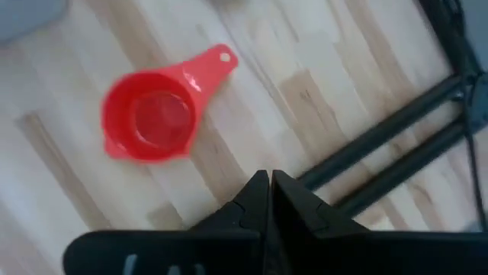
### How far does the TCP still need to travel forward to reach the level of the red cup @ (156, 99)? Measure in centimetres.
Approximately 17 cm.

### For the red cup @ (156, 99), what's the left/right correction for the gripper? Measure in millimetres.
109 mm to the left, roughly.

